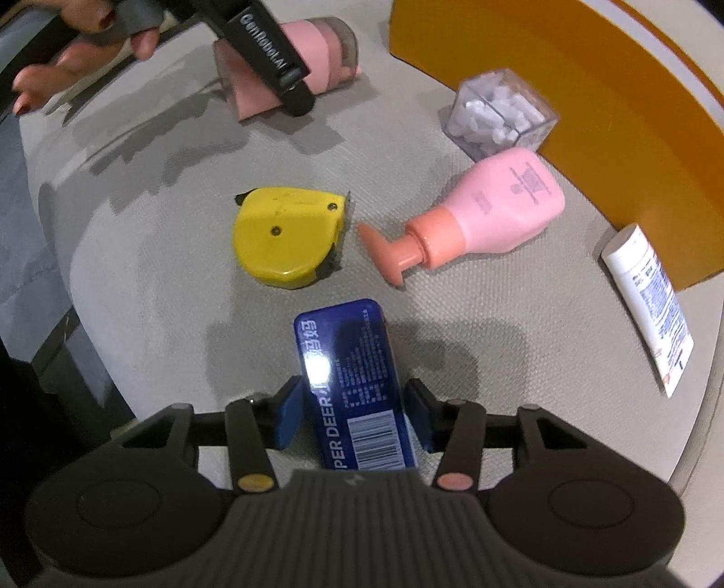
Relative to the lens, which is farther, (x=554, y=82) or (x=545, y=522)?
(x=554, y=82)

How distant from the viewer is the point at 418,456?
0.133 metres

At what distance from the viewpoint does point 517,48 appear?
0.145m

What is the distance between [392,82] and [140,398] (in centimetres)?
26.3

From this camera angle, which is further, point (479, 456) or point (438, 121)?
point (438, 121)

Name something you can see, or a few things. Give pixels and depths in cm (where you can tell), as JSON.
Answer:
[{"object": "white tube", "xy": [652, 308]}, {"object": "yellow tape measure", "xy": [285, 235], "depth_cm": 15.3}]

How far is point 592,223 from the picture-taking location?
18.5 cm

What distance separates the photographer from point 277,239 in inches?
6.01

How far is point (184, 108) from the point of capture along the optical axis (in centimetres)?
20.1

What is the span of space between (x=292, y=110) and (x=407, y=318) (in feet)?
0.440

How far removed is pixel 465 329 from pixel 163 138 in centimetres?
23.3

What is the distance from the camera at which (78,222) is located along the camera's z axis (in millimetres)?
172

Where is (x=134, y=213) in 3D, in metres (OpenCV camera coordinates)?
(-0.141, -0.057, 0.174)

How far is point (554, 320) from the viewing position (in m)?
0.167

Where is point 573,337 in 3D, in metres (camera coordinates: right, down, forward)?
(0.122, 0.019, 0.165)

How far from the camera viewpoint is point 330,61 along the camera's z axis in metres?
0.168

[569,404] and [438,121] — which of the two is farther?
[438,121]

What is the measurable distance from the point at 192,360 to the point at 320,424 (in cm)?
7.6
